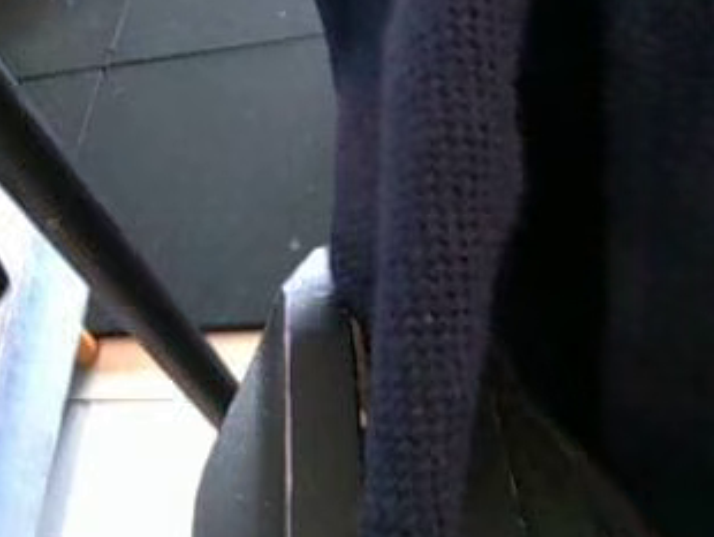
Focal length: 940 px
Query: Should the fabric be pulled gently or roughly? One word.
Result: Gently
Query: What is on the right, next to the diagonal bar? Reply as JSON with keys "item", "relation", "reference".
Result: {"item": "dark knitted fabric", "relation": "right of", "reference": "black diagonal bar"}
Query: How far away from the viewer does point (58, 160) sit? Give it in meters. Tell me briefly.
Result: Approximately 0.233 metres.
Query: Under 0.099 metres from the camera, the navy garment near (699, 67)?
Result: Yes
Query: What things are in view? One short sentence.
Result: Dark knitted fabric, a black diagonal bar, dark gripper-like parts, dark floor tiles and a pale surface are in view.
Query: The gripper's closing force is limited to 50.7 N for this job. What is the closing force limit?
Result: 50.7 N
